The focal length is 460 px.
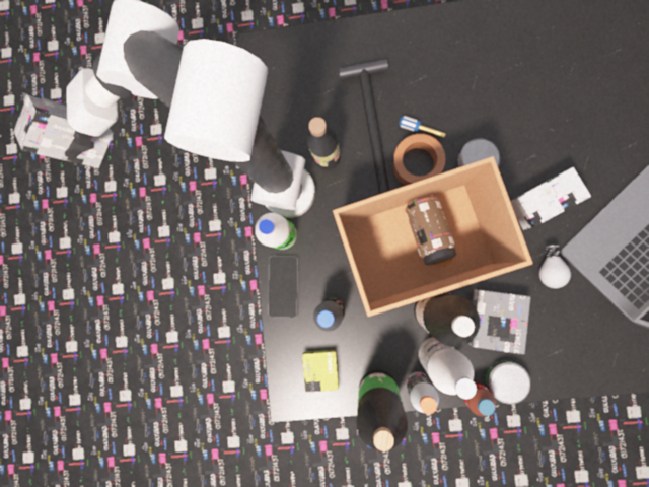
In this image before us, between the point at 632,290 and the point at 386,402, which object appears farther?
the point at 632,290

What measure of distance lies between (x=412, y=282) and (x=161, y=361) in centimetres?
137.7

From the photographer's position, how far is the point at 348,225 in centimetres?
104.2

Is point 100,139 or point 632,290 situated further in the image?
point 632,290

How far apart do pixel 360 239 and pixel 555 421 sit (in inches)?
53.08

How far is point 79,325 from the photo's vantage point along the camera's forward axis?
6.614ft

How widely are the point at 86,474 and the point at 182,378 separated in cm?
58.7

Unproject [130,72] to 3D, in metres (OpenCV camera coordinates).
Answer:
(-0.260, -0.228, 0.609)

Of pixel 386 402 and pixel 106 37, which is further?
pixel 386 402

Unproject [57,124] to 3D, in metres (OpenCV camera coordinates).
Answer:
(-0.445, -0.198, 0.759)

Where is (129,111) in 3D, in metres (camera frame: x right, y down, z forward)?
(-0.882, -0.598, 2.060)

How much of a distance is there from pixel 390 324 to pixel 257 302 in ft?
3.380

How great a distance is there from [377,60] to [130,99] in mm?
1447

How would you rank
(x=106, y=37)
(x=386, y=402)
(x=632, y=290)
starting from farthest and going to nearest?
1. (x=632, y=290)
2. (x=386, y=402)
3. (x=106, y=37)

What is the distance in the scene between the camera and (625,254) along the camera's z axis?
97.5 centimetres

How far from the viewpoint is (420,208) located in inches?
36.10

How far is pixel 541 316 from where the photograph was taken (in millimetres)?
995

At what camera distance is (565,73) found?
102.3 cm

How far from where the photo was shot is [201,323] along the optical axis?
1.968 metres

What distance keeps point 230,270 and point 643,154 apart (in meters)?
1.504

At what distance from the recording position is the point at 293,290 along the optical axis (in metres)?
1.038

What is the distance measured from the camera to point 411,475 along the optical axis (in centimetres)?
185.0

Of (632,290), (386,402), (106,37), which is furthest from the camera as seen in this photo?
(632,290)
